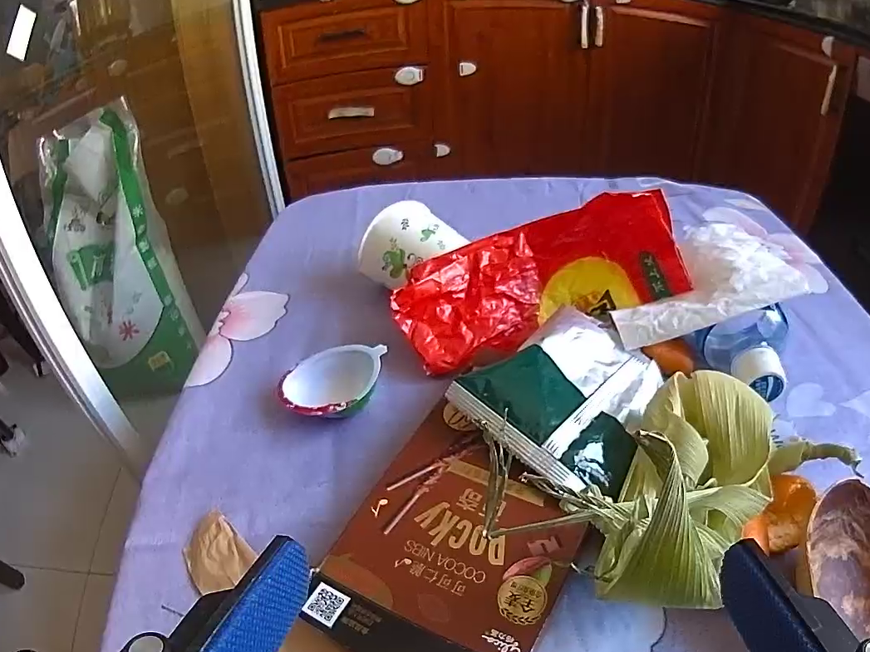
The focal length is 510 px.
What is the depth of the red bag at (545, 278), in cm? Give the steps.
Physical size ≈ 18.5 cm
Edge pixels: (401, 330), (671, 233)
Size in pixels = sqrt((671 - 401)^2 + (330 - 233)^2) = 287 px
Distance from the camera = focal length * physical size / size in pixels = 510 * 18.5 / 287 = 32.9 cm
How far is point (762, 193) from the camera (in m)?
1.132
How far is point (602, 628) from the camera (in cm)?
21.4
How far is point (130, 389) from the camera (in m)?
0.916
